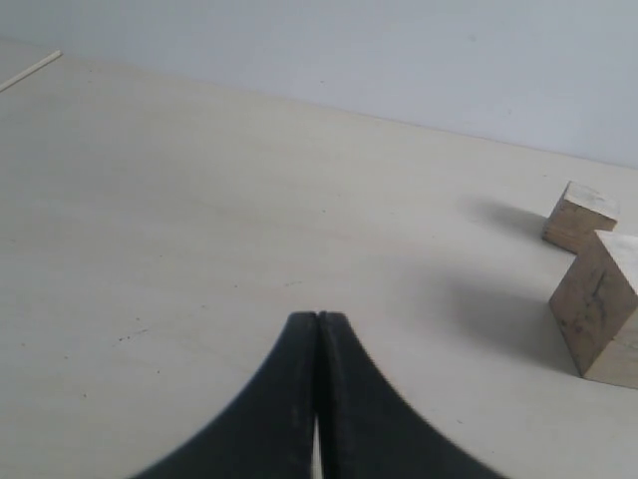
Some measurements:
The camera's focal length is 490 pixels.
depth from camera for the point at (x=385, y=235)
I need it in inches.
17.7 in.
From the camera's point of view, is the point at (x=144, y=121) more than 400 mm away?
Yes.
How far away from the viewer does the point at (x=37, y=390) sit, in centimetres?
28.0 cm.
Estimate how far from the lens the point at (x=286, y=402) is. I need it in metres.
0.077 m.
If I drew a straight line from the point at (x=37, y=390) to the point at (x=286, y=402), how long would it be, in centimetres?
26.3 cm.
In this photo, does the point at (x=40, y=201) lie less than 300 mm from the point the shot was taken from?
No.
